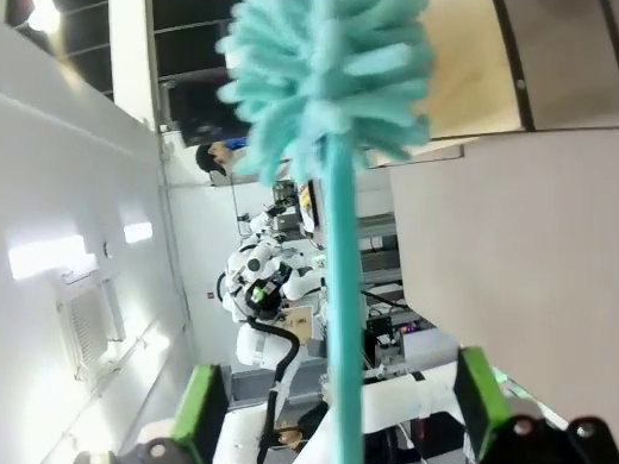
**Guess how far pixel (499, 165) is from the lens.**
Approximately 2.0 ft.

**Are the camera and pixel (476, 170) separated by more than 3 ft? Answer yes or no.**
No.

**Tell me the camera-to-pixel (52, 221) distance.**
Approximately 8.3 ft.

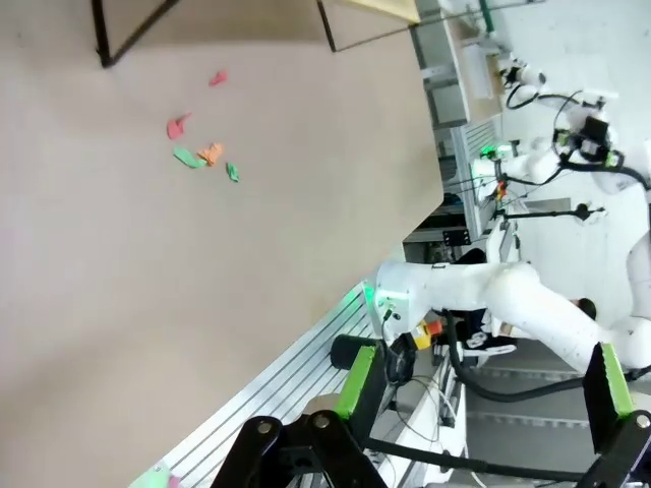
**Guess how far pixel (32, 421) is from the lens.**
Approximately 0.8 ft.

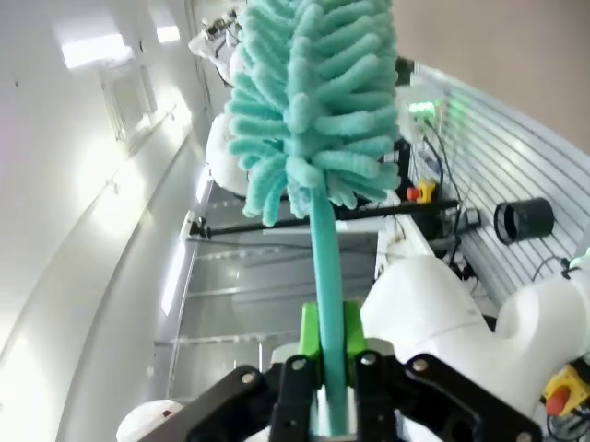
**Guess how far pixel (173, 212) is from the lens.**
Approximately 12.2 ft.

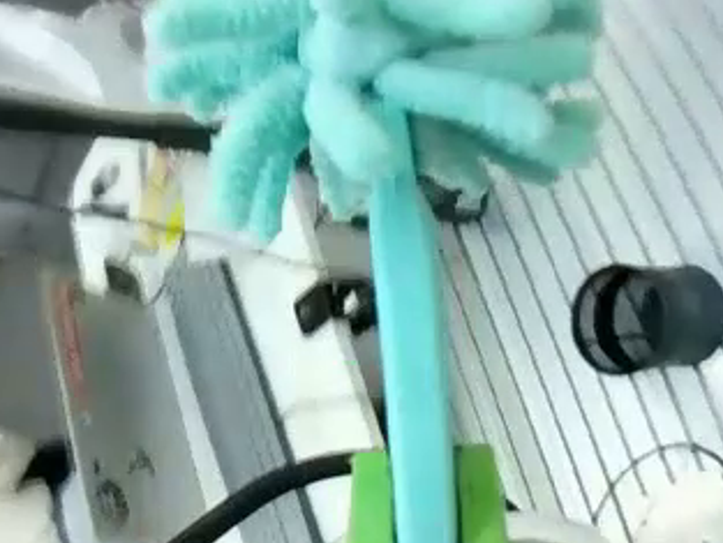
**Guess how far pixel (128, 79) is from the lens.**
Approximately 2.5 ft.

